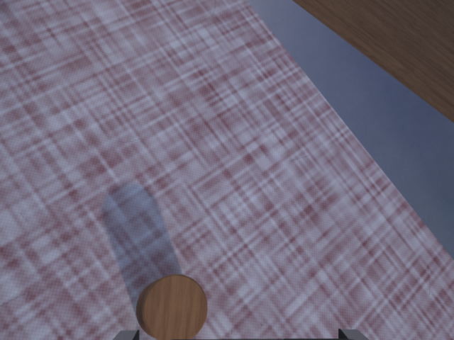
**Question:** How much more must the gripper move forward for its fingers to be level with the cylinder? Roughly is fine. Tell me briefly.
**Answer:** About 87 mm, forward only.

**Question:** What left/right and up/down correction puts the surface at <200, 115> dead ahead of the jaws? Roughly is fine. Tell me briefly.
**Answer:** Adjust 22 mm to the left and 104 mm up.

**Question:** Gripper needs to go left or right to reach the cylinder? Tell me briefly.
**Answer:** Left, no doubt.

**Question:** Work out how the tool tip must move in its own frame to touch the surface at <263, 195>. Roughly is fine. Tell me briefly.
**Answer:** That's 29 mm to the right, 39 mm up and 174 mm forward.

